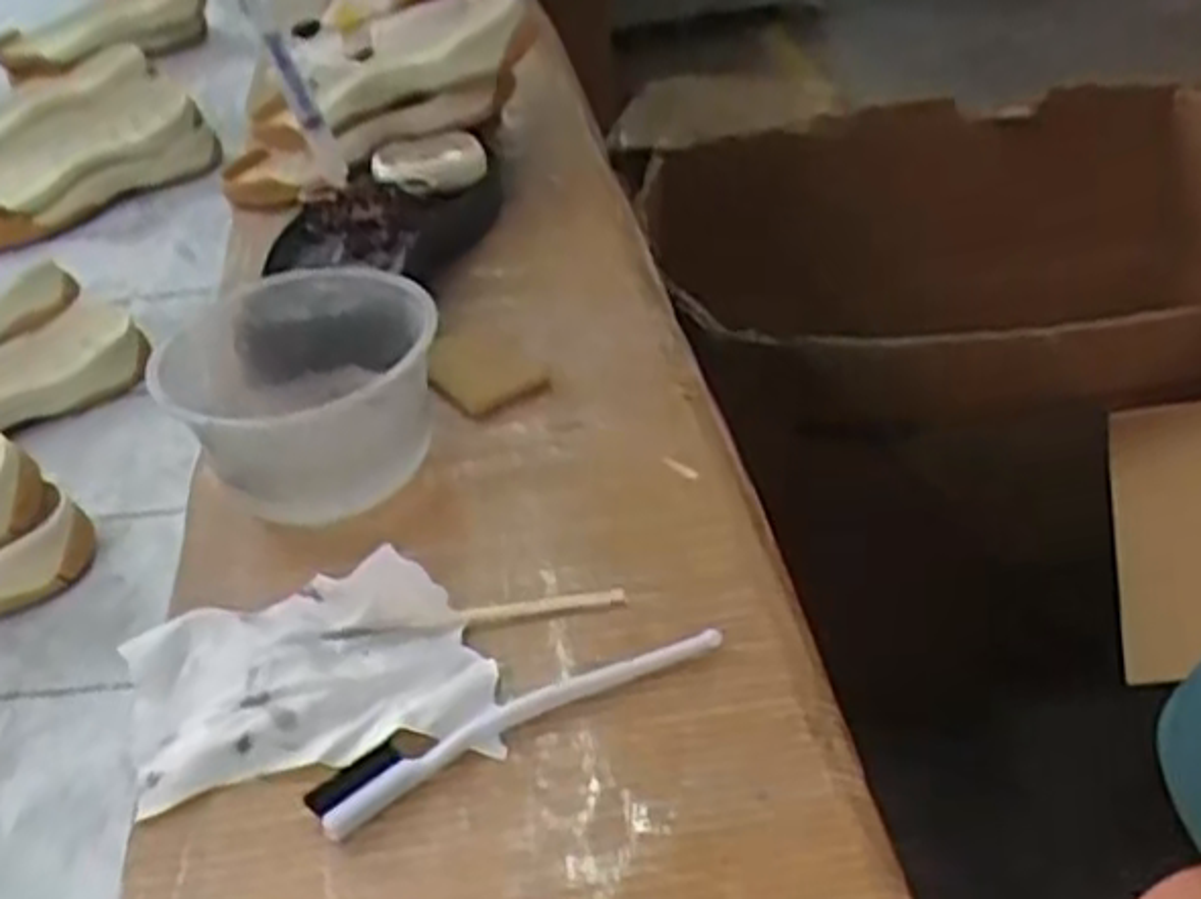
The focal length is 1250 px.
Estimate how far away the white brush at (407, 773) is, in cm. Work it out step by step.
Edges: (323, 831), (716, 629)
True size across the line of sight ≈ 17.2 cm
Apparent size = sqrt((716 - 323)^2 + (831 - 629)^2) = 442 px
Distance = focal length * true size / apparent size = 1250 * 17.2 / 442 = 48.6 cm
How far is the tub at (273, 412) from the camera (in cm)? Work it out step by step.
Edges: (145, 381), (427, 381)
True size across the line of sight ≈ 14.3 cm
Apparent size = 427 - 145 = 282 px
Distance = focal length * true size / apparent size = 1250 * 14.3 / 282 = 63.4 cm
